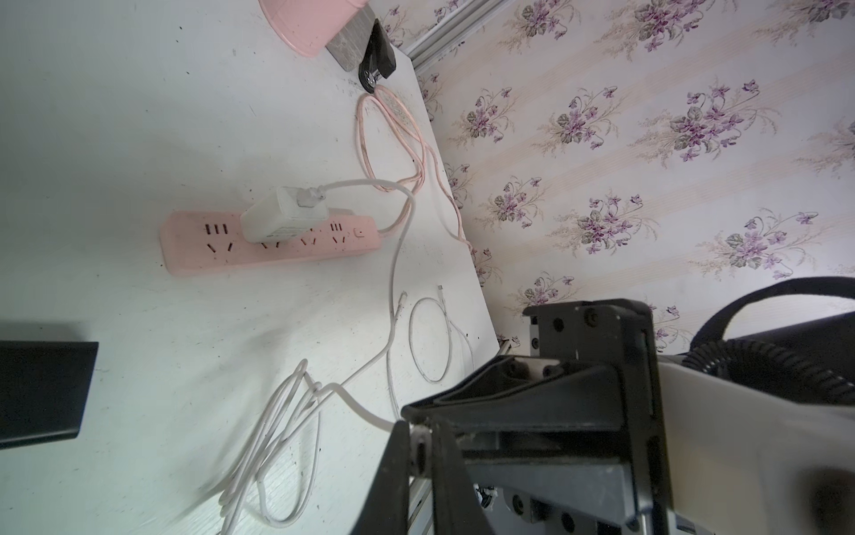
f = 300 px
Operator: Would the pink power strip survive a crop that discards everything to the left of the gripper?
Robot: no
Operator: If you had to point to where the pink power strip is, would you point left or right of centre?
Robot: left
